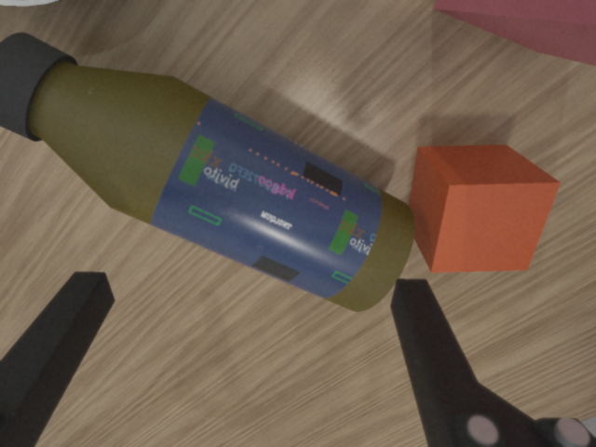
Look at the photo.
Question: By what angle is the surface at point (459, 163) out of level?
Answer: About 90 deg

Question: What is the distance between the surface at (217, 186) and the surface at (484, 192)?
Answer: About 8.9 cm

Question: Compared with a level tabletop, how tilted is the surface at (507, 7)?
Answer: About 90 deg

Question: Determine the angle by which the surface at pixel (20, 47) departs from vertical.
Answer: About 24 deg

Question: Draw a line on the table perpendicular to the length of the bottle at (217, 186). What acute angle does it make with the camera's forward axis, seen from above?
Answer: About 30 deg

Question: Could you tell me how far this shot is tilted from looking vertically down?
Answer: About 31 deg

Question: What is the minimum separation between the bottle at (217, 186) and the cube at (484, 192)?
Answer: About 0.7 cm

